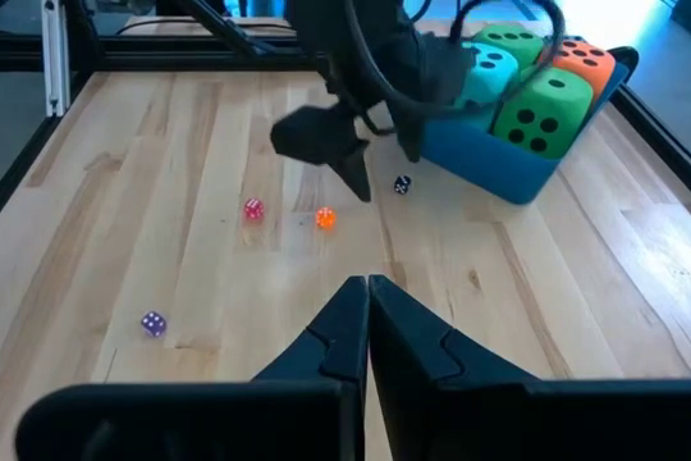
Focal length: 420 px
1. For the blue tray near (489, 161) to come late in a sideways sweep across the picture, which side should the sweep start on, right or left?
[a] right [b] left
b
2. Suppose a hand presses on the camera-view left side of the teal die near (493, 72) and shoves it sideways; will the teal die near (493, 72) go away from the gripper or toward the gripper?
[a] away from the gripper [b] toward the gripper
a
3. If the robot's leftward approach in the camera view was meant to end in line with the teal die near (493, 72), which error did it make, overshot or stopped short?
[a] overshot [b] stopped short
a
